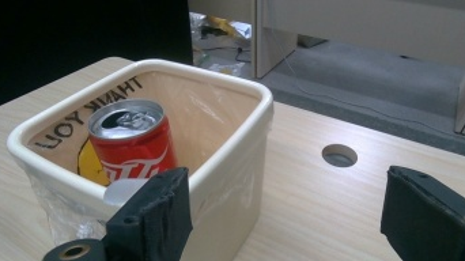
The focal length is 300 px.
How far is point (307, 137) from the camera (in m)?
0.442
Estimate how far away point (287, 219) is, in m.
0.335
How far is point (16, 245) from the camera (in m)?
0.309
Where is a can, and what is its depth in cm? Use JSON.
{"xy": [128, 125], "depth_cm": 20.9}
